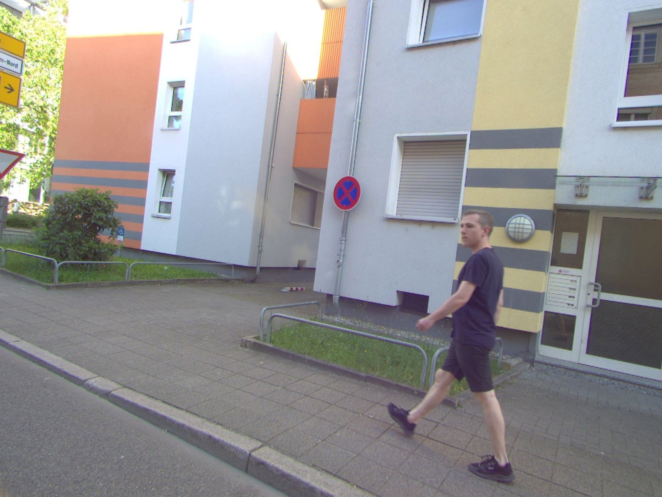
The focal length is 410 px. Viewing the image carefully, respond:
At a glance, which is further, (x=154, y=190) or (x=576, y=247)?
(x=154, y=190)

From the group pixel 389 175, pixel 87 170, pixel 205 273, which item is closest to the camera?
pixel 389 175

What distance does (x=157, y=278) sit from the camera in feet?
33.1

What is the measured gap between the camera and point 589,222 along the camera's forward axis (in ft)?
18.5

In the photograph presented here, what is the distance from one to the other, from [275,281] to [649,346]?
10.3 meters

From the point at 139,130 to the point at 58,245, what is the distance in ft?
20.4

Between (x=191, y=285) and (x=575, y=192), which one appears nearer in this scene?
(x=575, y=192)

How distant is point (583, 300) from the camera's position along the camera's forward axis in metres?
5.64

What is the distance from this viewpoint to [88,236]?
965 centimetres

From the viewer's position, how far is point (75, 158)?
1598 centimetres

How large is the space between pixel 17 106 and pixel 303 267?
8991mm

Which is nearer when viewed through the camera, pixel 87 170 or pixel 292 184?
pixel 292 184

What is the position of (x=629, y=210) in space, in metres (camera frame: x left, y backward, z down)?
(-4.00, -5.30, -0.49)

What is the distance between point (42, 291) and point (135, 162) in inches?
292

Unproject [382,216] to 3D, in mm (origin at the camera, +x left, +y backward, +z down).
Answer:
(-884, -6944, -516)

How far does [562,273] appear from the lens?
5800mm

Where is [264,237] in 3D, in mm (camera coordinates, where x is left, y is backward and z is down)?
(2000, -12518, -312)

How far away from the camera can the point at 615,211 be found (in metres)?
5.51

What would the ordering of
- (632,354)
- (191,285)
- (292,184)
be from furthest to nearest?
(292,184) → (191,285) → (632,354)

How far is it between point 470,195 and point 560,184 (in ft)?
4.01

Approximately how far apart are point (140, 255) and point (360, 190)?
1033 cm

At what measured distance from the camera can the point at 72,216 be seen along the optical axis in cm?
936

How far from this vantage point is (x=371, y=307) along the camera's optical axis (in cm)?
708
